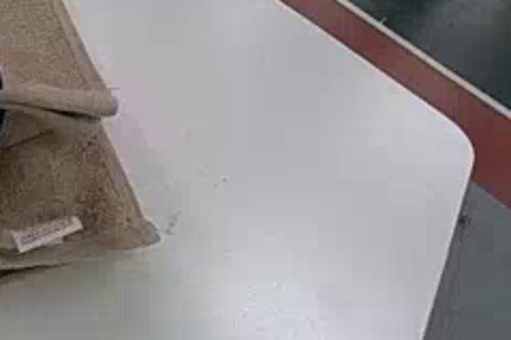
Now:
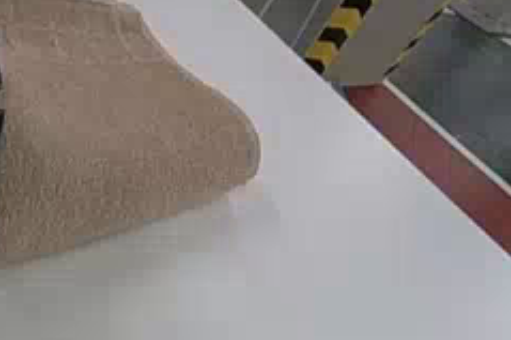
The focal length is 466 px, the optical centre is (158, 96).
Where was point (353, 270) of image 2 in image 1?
[148, 17]
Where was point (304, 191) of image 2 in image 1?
out of view
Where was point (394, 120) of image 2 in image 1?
out of view
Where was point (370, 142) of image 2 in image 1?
out of view
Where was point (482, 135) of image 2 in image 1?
out of view
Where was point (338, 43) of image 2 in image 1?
out of view
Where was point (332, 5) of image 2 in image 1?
out of view
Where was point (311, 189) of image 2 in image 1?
out of view
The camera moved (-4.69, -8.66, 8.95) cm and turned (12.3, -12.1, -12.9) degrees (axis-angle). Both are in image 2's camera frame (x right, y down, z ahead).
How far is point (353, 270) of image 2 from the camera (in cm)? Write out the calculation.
Match in image 1: (148, 17)
Lens distortion: small
Corrected for the turn = (148, 17) rotated by (-12.3, 12.1, 12.9) degrees = (253, 128)
Shift in y = 128 - 270 = -142 px
Pixels from centre = 128 - 96 = 32 px
Depth = (focal length · move down - pixels from centre · move ahead) / shift = (466 · (-8.66) - 32 · 8.95) / (-142) = (-4035.56 - 286.4) / (-142) = -4321.96 / (-142) = 30.4 cm
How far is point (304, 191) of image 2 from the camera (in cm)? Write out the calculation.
Match in image 1: out of view, so can't triangulate
Depth ≈ 34.5 cm
